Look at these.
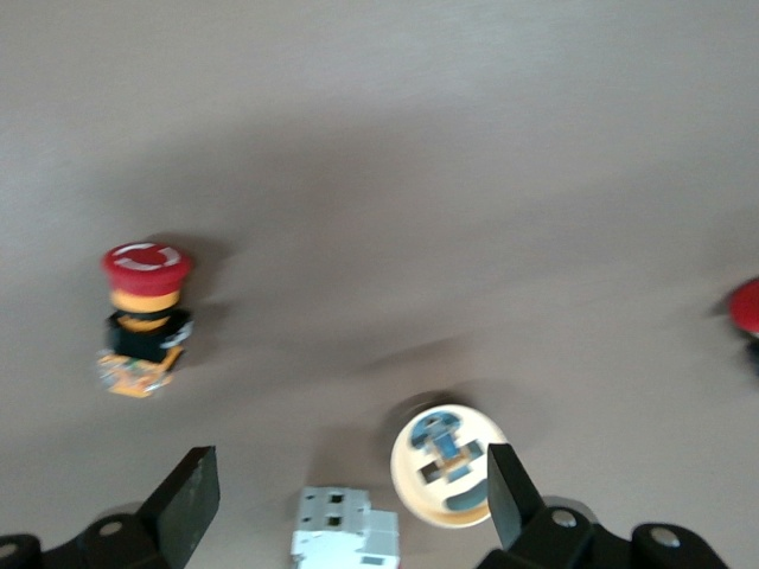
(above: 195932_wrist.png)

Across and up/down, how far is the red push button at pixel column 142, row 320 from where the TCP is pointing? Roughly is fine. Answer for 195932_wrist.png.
Left: 11 cm, then up: 4 cm
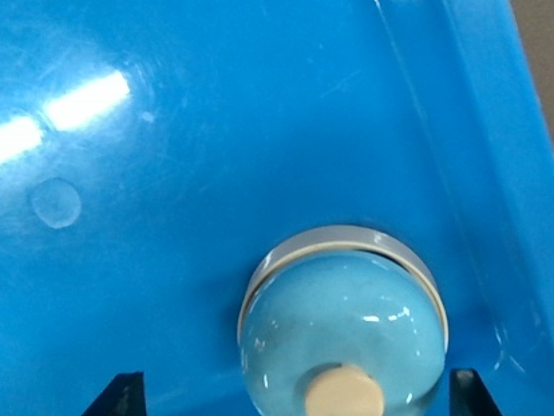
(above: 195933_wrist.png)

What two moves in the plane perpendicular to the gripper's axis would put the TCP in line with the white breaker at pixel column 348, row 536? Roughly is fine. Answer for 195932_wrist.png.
Left: 1 cm, then down: 10 cm
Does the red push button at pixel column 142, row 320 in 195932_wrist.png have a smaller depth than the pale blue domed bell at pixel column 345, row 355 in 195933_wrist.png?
No
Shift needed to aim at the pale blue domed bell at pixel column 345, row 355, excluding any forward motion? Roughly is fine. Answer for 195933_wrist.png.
Right: 1 cm, then up: 2 cm
